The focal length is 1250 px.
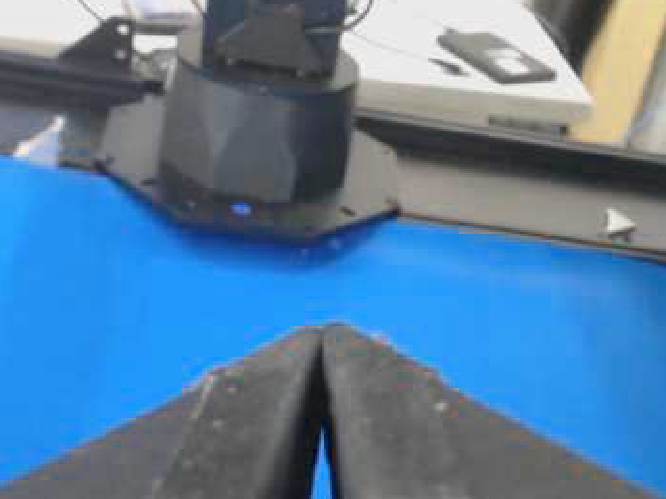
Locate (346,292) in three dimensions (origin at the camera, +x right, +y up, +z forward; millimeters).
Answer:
(8, -26, 751)

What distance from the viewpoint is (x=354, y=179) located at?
84.4 cm

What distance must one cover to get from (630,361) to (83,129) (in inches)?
16.25

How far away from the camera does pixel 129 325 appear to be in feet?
2.23

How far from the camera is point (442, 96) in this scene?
3.644 ft

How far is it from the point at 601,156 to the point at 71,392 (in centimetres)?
51.1

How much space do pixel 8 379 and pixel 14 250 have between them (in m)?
0.13

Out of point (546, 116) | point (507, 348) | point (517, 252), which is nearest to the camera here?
point (507, 348)

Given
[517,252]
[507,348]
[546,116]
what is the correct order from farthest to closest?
[546,116] > [517,252] > [507,348]

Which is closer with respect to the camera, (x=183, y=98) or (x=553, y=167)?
(x=183, y=98)

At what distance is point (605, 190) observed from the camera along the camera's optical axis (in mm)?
958

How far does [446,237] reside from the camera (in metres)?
0.84

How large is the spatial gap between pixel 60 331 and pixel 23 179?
0.17 m

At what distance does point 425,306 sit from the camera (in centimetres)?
75.3

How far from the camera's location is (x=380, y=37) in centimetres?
119.0

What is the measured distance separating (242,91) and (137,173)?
4.07 inches

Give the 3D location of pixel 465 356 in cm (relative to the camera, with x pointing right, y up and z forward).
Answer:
(7.6, -6.1, 71.1)

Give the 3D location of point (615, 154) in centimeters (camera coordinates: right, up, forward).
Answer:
(21.9, 7.4, 97.6)

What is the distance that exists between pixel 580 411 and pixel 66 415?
277mm

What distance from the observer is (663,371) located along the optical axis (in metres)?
0.73

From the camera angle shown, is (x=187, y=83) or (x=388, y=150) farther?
(x=388, y=150)

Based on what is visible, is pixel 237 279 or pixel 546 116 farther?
pixel 546 116

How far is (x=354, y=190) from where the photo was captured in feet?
2.72
